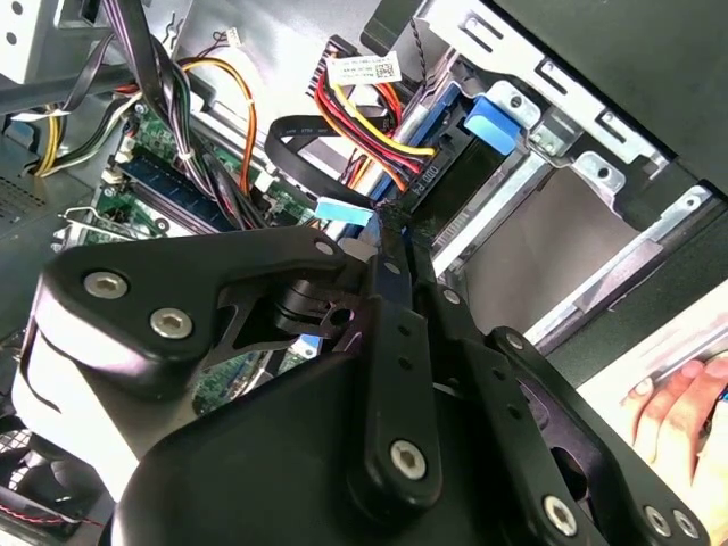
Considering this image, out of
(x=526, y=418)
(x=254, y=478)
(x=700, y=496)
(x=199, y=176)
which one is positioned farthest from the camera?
(x=700, y=496)

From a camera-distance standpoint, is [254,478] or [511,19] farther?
[511,19]

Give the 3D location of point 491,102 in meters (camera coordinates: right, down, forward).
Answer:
(0.039, -0.051, 0.137)

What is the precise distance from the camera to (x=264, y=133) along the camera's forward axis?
1.011ft

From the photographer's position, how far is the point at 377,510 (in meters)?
0.059

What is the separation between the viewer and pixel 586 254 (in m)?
0.191

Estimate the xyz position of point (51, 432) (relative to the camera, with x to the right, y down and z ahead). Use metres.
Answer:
(-0.053, 0.028, 0.076)

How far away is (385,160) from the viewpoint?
0.149m

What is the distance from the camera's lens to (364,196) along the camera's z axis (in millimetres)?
151

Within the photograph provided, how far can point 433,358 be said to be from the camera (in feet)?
0.353

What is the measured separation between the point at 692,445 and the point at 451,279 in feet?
0.707

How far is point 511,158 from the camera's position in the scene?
14.7 cm

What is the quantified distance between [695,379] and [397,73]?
1.073 ft

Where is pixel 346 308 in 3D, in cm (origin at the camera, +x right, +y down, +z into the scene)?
(-0.4, 1.0, 11.6)

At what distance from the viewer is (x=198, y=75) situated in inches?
11.61

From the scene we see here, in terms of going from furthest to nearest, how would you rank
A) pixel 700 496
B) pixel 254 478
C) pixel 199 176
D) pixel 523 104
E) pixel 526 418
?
pixel 700 496
pixel 199 176
pixel 523 104
pixel 526 418
pixel 254 478

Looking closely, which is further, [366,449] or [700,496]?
[700,496]

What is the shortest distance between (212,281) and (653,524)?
8.8cm

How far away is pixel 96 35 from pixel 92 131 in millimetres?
116

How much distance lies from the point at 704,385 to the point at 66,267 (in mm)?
395

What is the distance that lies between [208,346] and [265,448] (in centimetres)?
1.9

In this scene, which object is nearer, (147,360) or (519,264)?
(147,360)

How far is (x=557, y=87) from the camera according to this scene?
12.0 cm
